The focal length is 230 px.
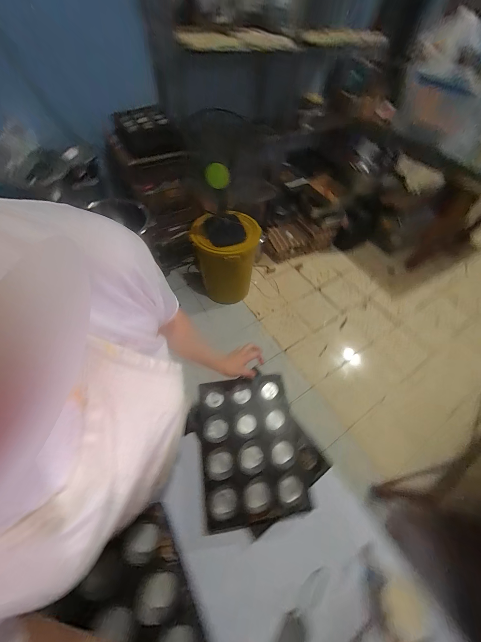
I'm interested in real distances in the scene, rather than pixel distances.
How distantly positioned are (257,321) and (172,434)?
1.46 m

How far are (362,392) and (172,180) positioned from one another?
77.20 inches

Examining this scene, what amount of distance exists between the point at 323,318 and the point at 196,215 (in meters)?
1.31

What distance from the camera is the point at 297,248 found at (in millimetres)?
2041

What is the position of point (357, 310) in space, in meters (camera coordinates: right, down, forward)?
(0.974, -0.089, 1.886)

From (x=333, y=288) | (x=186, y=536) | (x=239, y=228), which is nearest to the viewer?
(x=186, y=536)

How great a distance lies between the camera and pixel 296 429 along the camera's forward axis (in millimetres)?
634

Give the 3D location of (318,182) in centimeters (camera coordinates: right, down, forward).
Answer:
(63.8, -112.9, 183.7)

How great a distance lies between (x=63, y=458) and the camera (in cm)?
19.1

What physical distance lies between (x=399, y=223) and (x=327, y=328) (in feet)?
3.81

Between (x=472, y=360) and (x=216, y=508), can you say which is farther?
(x=472, y=360)

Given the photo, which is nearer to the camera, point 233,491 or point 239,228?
point 233,491

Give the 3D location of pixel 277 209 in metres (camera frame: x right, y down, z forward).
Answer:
(0.348, -1.058, 2.144)

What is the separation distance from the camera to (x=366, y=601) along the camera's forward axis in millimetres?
491

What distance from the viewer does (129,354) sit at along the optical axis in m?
0.24

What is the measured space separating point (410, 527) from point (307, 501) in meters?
0.78

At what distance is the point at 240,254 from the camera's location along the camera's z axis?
1.49m

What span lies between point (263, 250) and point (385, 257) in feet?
3.95

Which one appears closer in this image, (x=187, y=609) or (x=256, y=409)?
(x=187, y=609)

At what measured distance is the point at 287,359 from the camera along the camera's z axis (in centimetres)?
163.3

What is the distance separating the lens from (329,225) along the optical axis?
2.13 metres

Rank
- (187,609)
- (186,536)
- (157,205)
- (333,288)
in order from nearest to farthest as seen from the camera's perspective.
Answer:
(187,609) < (186,536) < (157,205) < (333,288)

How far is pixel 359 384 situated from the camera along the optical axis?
1.64 m
